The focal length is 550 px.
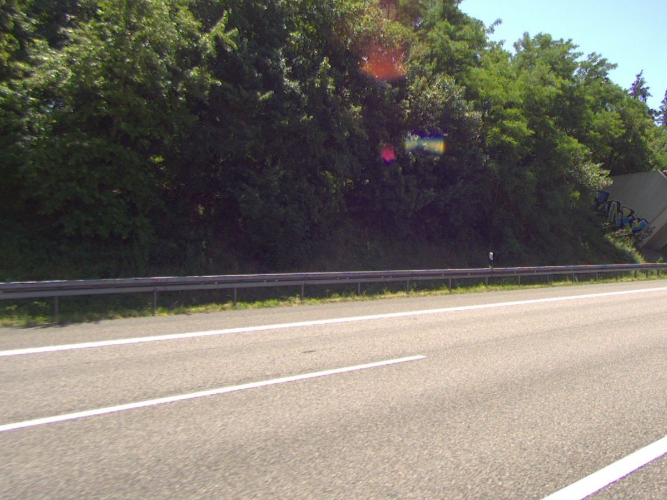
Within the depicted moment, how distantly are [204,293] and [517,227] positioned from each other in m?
18.6

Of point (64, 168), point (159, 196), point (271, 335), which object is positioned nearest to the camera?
point (271, 335)

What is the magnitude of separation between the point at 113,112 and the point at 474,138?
50.5ft

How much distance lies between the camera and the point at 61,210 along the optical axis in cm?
1788

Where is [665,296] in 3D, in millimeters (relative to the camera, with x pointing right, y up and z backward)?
(9951, -1343, -15665)

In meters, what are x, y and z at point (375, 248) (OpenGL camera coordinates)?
(1.74, 0.07, -22.34)

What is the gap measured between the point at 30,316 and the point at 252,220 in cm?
744

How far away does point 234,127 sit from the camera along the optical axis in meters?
18.0

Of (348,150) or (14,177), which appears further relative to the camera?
(348,150)

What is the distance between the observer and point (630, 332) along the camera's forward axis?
9267 millimetres

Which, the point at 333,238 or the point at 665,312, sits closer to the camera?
the point at 665,312

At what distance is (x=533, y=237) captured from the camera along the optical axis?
31040 millimetres

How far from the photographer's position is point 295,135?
783 inches

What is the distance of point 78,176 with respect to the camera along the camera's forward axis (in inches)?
666

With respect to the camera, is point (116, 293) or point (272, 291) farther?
point (272, 291)

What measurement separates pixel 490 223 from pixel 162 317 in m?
20.3

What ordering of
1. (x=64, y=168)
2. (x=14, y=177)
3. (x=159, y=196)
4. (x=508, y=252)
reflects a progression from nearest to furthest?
(x=64, y=168) < (x=14, y=177) < (x=159, y=196) < (x=508, y=252)

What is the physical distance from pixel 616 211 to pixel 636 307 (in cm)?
2826

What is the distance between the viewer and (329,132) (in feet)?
69.8

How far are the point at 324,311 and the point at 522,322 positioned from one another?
4.53 meters

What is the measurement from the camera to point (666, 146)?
51.4 meters

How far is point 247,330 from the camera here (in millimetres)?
9919

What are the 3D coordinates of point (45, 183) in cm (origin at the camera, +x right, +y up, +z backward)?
(-777, 173, -1593)
